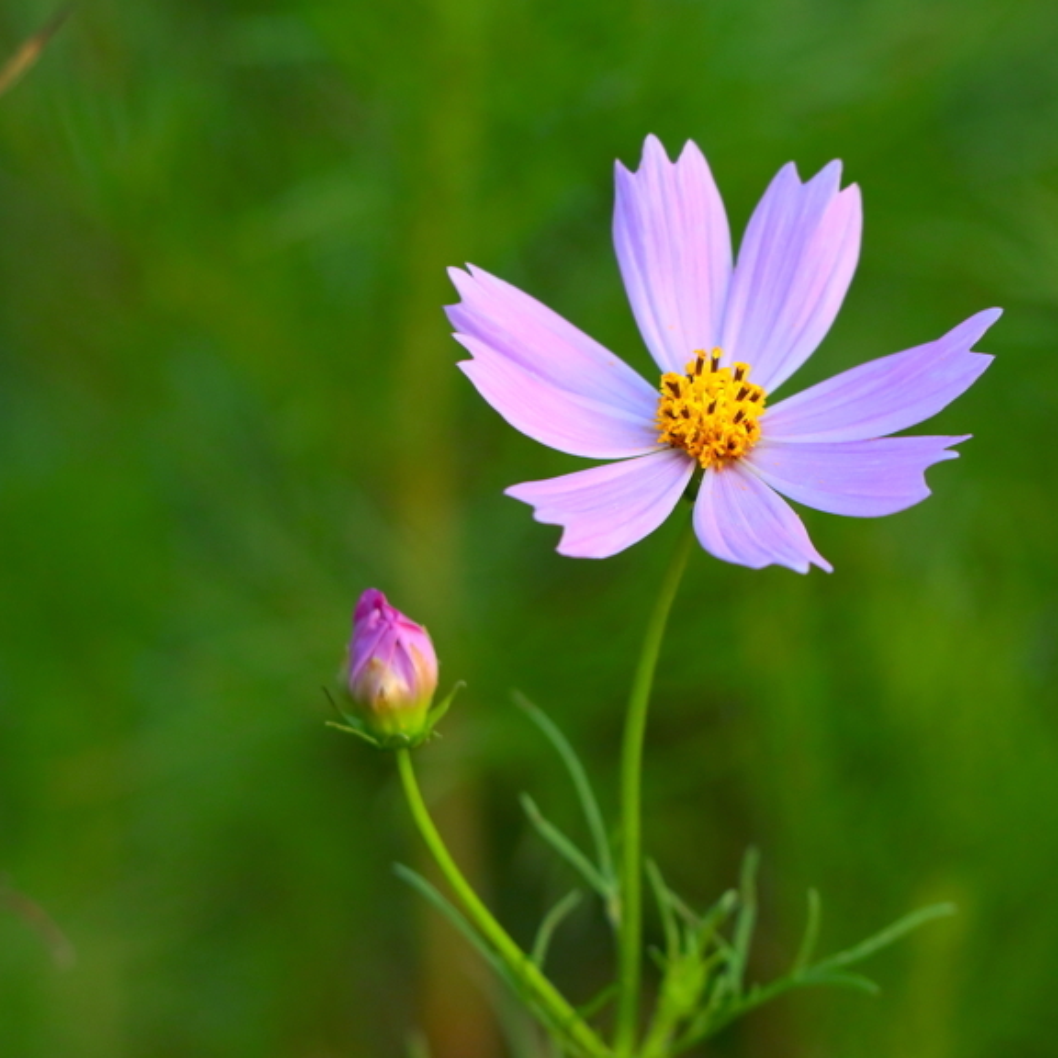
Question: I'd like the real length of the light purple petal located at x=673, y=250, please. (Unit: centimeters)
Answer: 3.0

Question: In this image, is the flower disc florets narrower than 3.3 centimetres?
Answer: yes

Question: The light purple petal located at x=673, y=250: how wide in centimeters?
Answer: 1.4

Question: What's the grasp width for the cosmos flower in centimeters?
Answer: 6.5

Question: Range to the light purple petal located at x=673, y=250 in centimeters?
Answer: 27.5

